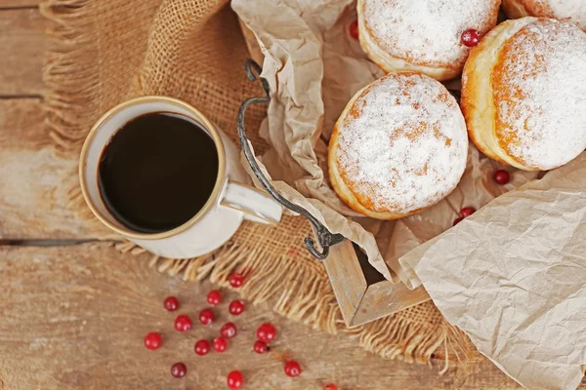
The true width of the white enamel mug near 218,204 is 8.1 cm.
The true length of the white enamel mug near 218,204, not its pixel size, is 11.8 cm.
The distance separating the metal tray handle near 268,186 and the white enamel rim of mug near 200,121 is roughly 5.9 cm.
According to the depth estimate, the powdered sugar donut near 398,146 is 51.8 cm from the camera.
